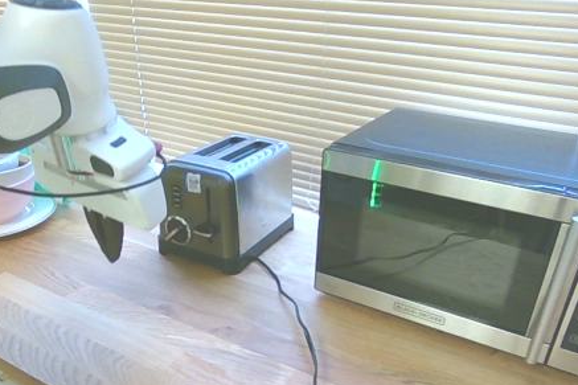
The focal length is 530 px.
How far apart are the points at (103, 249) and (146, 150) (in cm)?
19.2
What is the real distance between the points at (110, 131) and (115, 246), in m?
0.182
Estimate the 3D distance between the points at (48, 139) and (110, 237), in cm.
15.9
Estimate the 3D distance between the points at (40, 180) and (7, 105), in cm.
22.8
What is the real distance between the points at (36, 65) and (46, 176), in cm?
21.4
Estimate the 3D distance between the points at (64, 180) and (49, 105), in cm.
17.1
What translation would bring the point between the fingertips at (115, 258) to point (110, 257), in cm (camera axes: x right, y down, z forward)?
-0.3, -0.2, -1.7
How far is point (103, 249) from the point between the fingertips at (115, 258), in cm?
2.6
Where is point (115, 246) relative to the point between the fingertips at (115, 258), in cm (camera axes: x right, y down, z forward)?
0.8, -1.6, -2.8
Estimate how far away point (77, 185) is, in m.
0.660
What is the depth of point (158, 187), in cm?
62.3
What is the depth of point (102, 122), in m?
0.583
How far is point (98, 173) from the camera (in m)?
0.597
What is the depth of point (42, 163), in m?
0.674
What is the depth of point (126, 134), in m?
0.608
